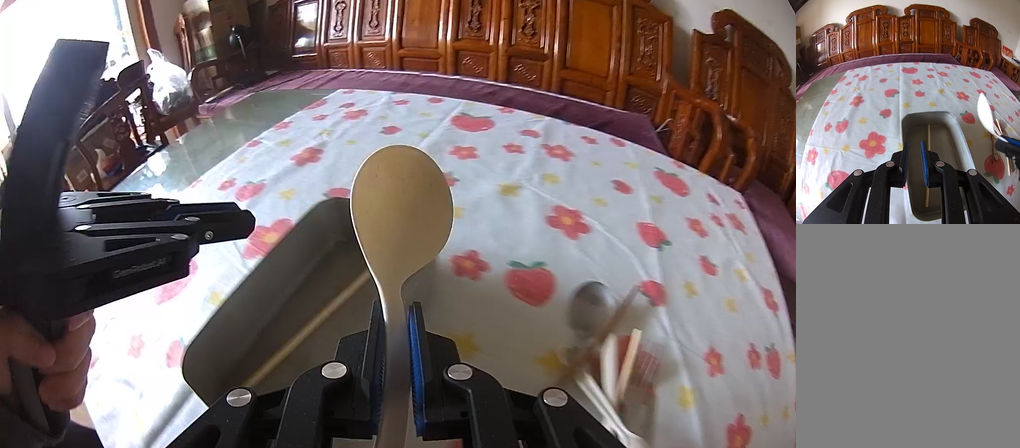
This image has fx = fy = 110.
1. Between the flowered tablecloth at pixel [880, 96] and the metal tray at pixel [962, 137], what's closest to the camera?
metal tray
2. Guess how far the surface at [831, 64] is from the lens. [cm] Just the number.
103.7
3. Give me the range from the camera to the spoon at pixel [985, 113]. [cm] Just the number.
10.9
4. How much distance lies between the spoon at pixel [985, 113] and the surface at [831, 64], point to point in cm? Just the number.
159.3
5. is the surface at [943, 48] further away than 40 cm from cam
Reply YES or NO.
YES
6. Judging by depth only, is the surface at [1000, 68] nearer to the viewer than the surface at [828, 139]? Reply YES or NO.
NO
